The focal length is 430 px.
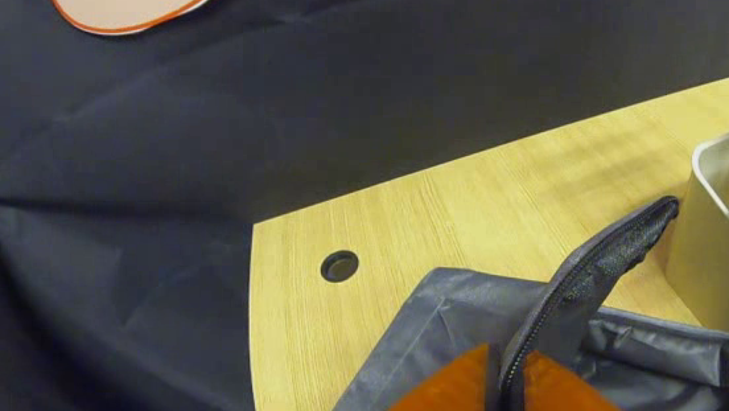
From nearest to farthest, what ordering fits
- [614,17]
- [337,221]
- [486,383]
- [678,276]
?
[486,383] → [678,276] → [614,17] → [337,221]

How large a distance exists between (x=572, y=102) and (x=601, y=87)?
0.194ft

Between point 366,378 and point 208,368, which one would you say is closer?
point 366,378

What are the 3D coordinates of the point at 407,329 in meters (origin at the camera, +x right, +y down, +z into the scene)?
(0.041, 0.157, 0.452)

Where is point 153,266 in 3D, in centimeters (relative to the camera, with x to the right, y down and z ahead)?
(-41.4, 13.2, 73.4)

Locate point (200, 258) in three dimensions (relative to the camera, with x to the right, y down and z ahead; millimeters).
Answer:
(-315, 112, 748)

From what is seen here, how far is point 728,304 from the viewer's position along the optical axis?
276mm

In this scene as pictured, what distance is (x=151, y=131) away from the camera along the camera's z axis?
531 mm

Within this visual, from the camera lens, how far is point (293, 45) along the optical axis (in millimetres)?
467

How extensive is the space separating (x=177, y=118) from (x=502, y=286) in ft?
1.56

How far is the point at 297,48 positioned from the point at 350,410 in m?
0.46

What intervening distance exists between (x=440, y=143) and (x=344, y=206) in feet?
0.63

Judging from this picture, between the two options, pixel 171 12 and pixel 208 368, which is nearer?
pixel 171 12

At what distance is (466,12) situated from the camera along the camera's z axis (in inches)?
17.89

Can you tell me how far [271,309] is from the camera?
0.59 m

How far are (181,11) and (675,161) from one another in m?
0.71

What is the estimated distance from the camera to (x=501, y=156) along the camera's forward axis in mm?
643

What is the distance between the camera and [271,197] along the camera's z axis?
0.67 metres

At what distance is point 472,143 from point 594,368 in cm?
42.8

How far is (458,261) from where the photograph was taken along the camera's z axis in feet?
1.76

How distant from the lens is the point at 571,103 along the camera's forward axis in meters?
0.60

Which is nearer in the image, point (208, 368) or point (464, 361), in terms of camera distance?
point (464, 361)

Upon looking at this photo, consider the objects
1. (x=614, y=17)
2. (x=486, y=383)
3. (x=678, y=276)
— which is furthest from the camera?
(x=614, y=17)
